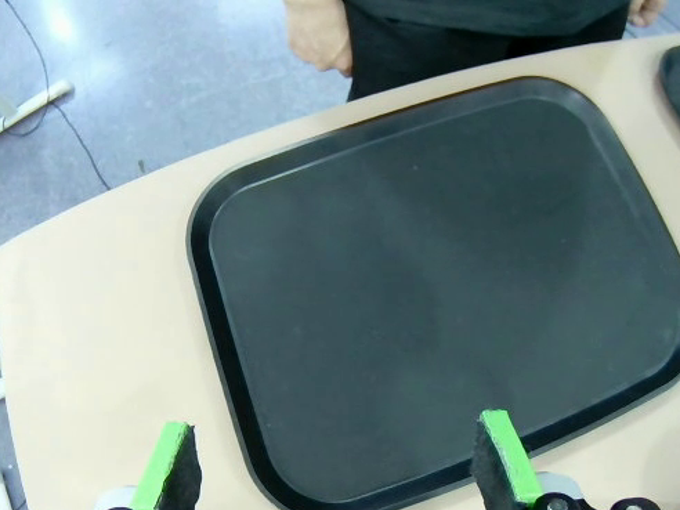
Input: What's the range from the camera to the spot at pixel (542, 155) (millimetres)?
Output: around 364 mm
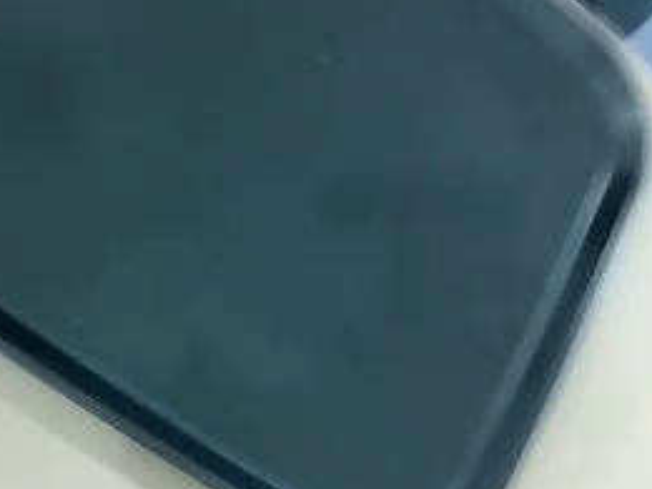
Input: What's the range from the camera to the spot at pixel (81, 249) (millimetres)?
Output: around 323 mm
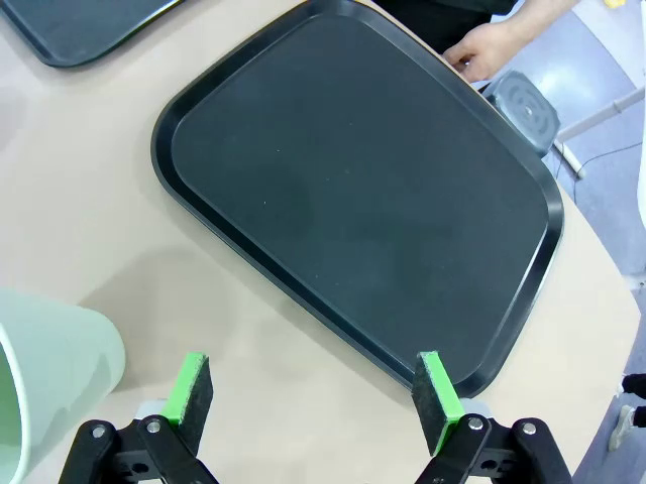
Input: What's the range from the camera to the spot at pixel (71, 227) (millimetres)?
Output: around 232 mm
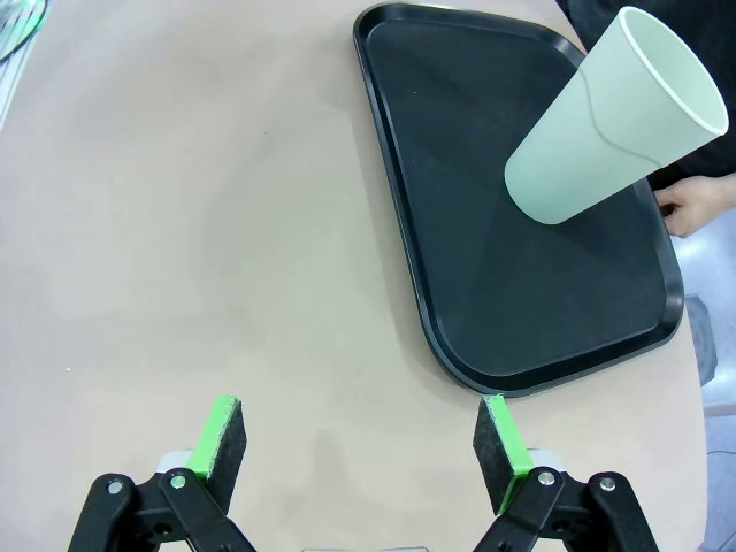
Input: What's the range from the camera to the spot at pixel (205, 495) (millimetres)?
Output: around 77 mm
